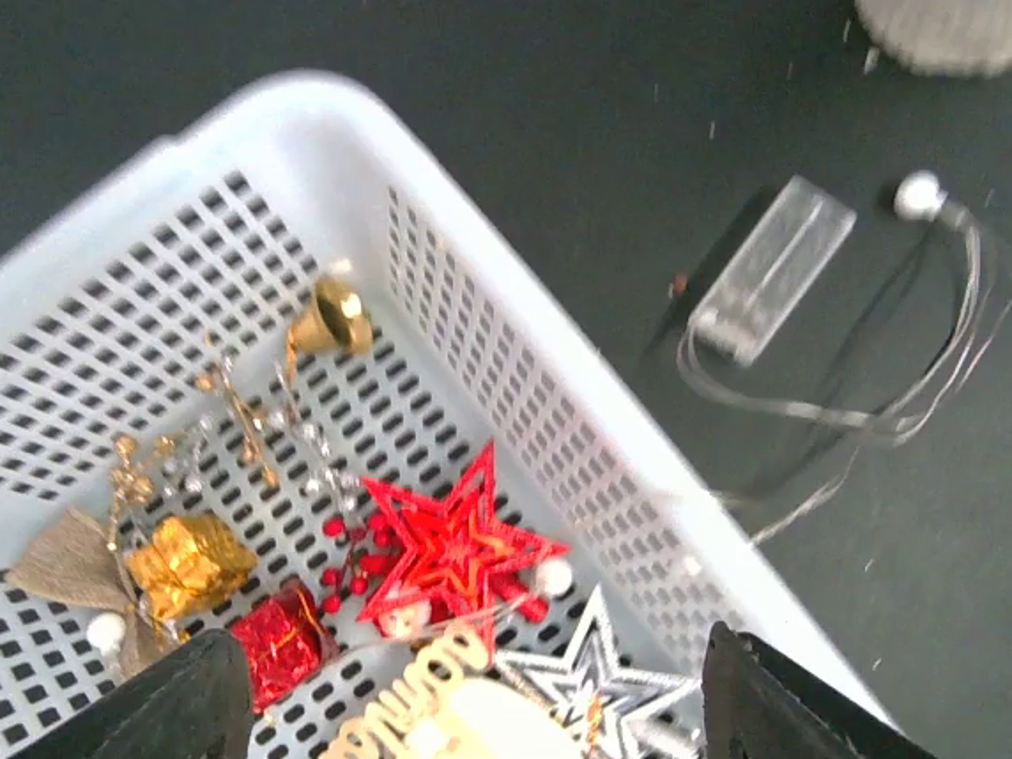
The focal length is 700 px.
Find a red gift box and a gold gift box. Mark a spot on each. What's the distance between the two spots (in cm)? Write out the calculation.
Red gift box: at (280, 641), depth ≈ 27.1 cm
Gold gift box: at (191, 558), depth ≈ 27.7 cm
Gap in the image plane ≈ 4.9 cm
Depth gap = 27.7 - 27.1 = 0.6 cm
Distance = sqrt(gap in the image plane^2 + depth gap^2) = sqrt(4.9^2 + 0.6^2) = 4.9 cm
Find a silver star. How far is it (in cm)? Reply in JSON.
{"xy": [607, 673], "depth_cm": 28.6}
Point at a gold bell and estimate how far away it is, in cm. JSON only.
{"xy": [333, 319], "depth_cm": 30.9}
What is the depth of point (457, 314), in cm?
25.4
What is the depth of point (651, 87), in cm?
33.0
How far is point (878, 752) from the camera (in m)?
0.061
